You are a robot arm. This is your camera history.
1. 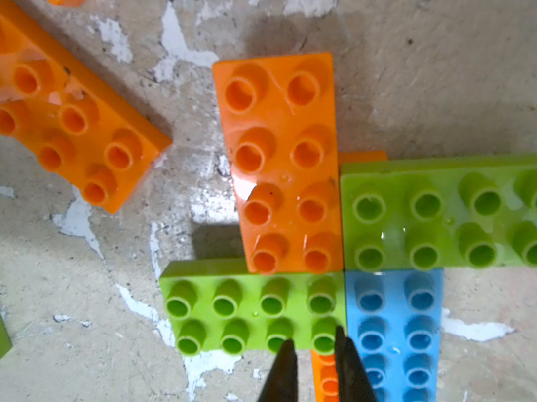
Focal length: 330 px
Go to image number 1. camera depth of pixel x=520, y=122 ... 9.5 centimetres
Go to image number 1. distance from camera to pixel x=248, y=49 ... 10.3 centimetres
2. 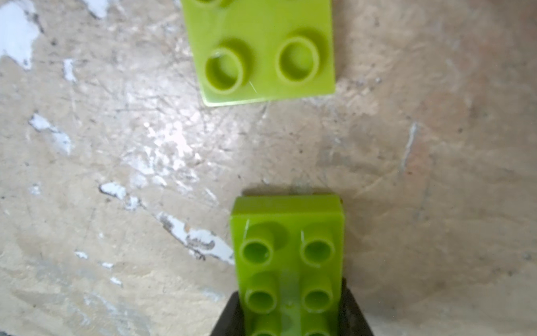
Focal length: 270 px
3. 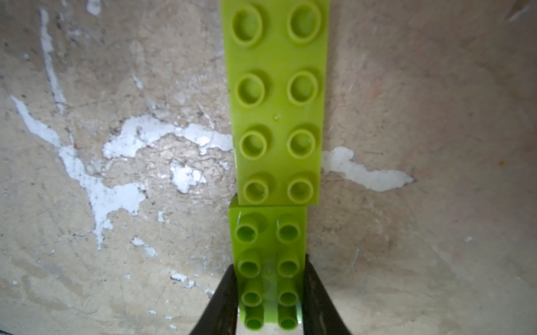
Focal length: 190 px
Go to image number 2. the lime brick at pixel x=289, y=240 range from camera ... 7.6 centimetres
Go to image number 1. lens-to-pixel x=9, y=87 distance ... 11.4 centimetres
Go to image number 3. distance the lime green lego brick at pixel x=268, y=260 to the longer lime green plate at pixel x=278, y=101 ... 6.0 centimetres
